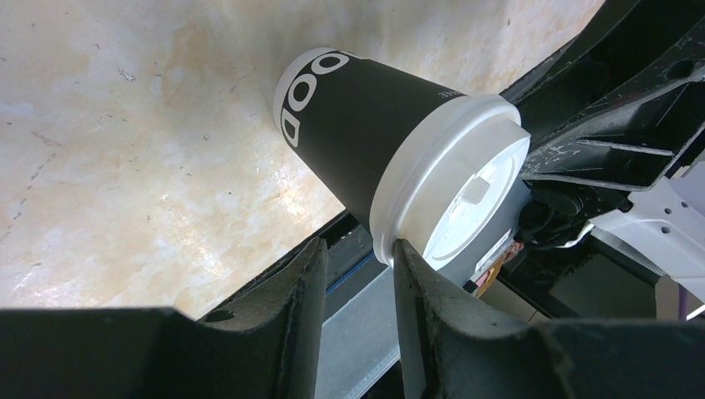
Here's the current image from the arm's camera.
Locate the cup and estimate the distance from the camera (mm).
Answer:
(366, 125), 150 millimeters
